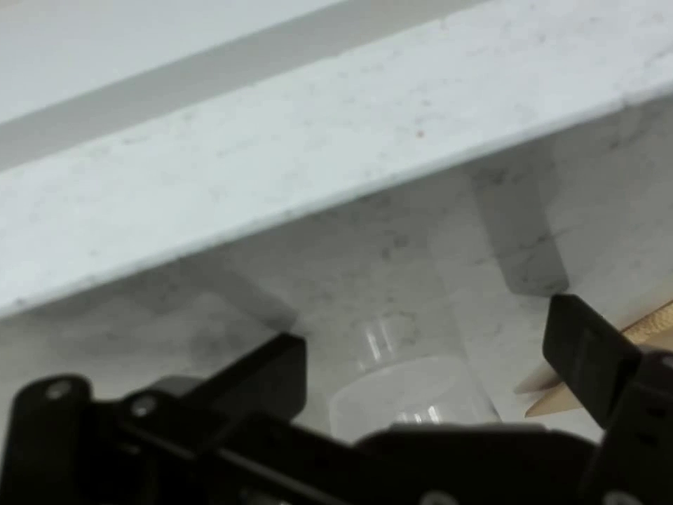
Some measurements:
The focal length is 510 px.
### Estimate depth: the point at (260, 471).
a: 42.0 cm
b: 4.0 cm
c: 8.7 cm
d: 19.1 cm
c

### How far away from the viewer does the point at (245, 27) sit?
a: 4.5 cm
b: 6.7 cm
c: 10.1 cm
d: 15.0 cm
d

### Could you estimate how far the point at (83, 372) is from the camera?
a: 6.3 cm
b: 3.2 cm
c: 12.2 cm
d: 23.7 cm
c

